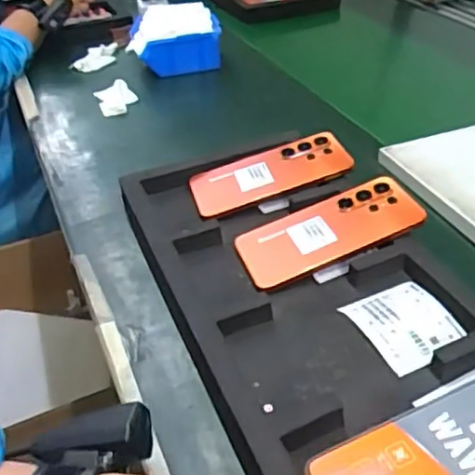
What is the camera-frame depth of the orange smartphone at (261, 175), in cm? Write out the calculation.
Opposite edges: (193, 201), (346, 149)
True size parallel to the image plane ≈ 17.4 cm
Apparent size = √((346 − 193)² + (201 − 149)²) = 162 px
Focal length ≈ 620 px
Distance = focal length × true size ÷ apparent size = 620 × 17.4 ÷ 162 = 66.6 cm
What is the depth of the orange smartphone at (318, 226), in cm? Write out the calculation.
Opposite edges: (245, 270), (415, 199)
True size parallel to the image plane ≈ 17.4 cm
Apparent size = √((415 − 245)² + (270 − 199)²) = 184 px
Distance = focal length × true size ÷ apparent size = 620 × 17.4 ÷ 184 = 58.6 cm
